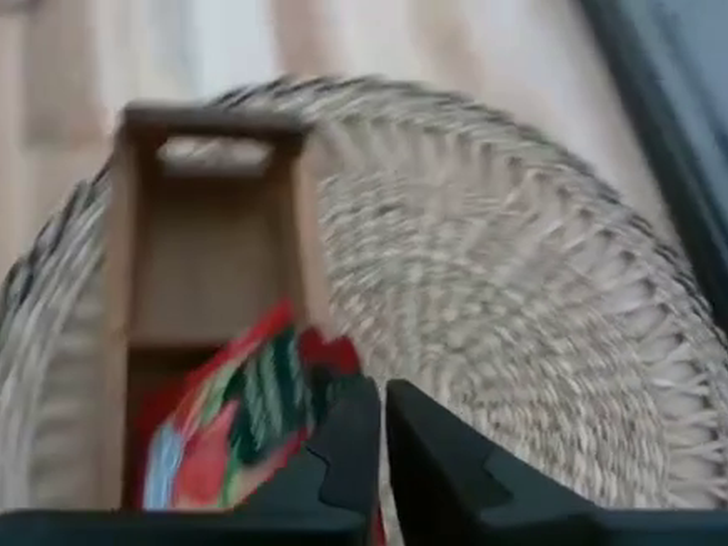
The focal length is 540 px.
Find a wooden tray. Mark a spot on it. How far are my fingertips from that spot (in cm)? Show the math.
Where the fingertips would meet: pixel (381, 396), depth: about 10.9 cm
Wooden tray: pixel (214, 242), depth: about 24.5 cm
Forward = object depth - fingertip depth = 24.5 - 10.9 = 13.6 cm
Right of the fingertips: about -6.2 cm
Down from the fingertips: about -4.6 cm
Straight-line distance = sqrt(forward^2 + right^2 + down^2) = sqrt(13.6^2 + (-6.2)^2 + (-4.6)^2) = 15.6 cm
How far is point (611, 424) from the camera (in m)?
0.263
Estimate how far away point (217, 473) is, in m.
0.155
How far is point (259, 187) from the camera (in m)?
0.235
